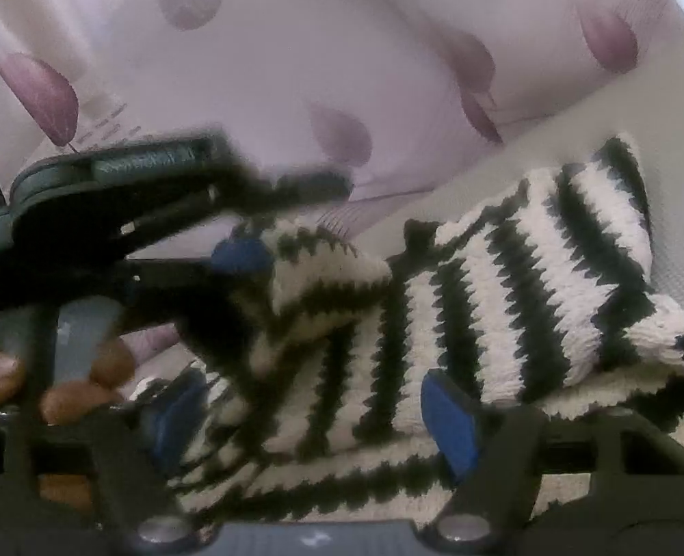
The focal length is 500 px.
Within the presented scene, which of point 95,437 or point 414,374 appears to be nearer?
point 95,437

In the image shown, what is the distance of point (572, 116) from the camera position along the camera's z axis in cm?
42.3

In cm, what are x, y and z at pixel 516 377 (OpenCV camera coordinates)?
(6.7, 3.9, 18.9)

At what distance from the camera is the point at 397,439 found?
0.731 feet

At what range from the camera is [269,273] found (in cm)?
24.6

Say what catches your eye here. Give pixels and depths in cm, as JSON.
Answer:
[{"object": "black-and-white striped knitted garment", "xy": [492, 308], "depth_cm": 24.7}, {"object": "leaf-patterned curtain", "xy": [61, 7], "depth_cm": 46.5}]

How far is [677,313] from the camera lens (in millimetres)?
135

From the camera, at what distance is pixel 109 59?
499mm

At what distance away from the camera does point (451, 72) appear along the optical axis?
471mm

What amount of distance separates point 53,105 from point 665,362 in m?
0.603

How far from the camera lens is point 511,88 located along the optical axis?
44.8cm

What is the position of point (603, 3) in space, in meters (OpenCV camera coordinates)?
(0.260, -0.263, 0.402)

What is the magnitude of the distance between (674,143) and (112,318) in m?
0.330

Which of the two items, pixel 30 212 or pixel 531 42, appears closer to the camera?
pixel 30 212

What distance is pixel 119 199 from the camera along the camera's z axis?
15.0 centimetres

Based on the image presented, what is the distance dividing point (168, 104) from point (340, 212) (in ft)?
0.753

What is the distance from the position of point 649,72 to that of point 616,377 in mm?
368

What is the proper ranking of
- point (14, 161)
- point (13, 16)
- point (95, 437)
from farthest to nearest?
1. point (14, 161)
2. point (13, 16)
3. point (95, 437)
